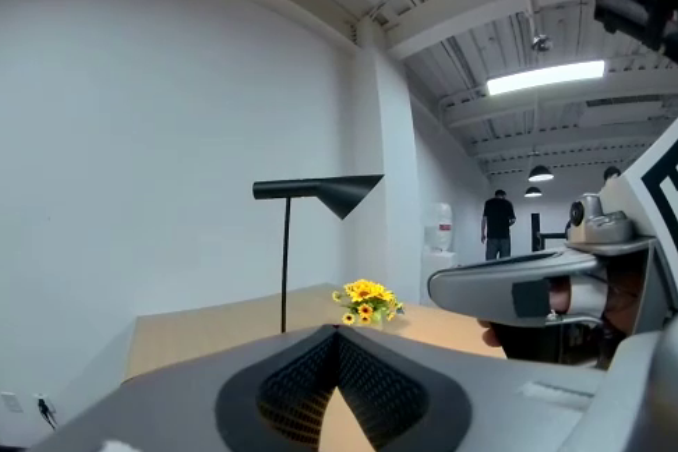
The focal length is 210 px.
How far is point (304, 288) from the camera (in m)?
1.11
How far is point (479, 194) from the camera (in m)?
3.96
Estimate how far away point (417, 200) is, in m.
1.53
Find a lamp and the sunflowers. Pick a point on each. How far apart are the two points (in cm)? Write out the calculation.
Lamp: at (307, 190), depth ≈ 48.1 cm
Sunflowers: at (366, 302), depth ≈ 56.1 cm
Offset in the image plane ≈ 33.3 cm
Depth offset = 56.1 - 48.1 = 8.0 cm
Straight-line distance = √(offset in the image plane² + depth offset²) = √(33.3² + 8.0²) = 34.2 cm
